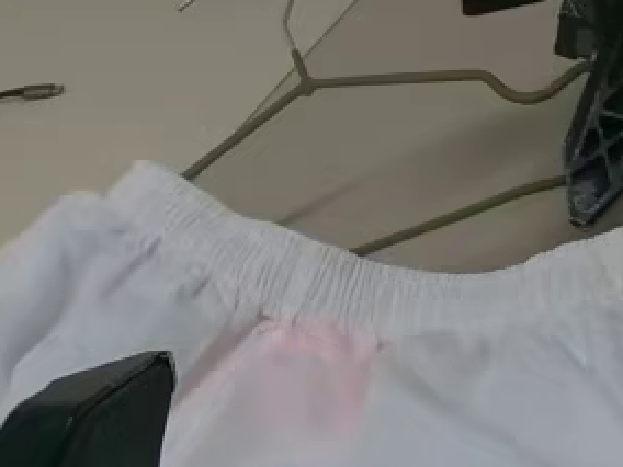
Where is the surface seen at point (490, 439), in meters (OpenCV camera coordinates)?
(0.054, 0.063, 0.257)

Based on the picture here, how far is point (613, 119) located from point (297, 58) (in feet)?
0.848

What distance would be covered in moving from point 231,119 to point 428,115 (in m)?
0.119

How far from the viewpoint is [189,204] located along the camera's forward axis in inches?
15.78

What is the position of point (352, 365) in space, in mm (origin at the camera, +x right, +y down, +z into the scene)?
(14, 46, 301)

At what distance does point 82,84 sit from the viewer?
1.983ft

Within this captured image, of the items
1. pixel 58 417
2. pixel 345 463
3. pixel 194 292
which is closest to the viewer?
pixel 58 417

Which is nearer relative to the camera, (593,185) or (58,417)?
(58,417)

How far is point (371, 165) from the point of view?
42.2 cm

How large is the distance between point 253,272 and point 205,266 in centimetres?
2.5

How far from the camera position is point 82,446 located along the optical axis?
74 mm

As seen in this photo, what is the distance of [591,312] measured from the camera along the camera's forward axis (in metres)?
0.284

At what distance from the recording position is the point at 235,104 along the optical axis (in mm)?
517

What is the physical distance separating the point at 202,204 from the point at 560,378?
192 millimetres

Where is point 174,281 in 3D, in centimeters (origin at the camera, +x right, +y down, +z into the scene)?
(-5.8, 2.1, 36.9)

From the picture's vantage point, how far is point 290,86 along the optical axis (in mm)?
517

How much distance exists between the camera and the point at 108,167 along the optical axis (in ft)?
1.631

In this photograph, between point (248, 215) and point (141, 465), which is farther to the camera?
point (248, 215)

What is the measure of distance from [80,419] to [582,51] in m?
0.318

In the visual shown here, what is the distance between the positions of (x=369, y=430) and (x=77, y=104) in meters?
0.378

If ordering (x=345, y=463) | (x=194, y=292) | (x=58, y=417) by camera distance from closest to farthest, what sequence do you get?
(x=58, y=417), (x=345, y=463), (x=194, y=292)

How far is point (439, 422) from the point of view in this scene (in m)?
0.268

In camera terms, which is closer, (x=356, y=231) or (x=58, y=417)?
(x=58, y=417)
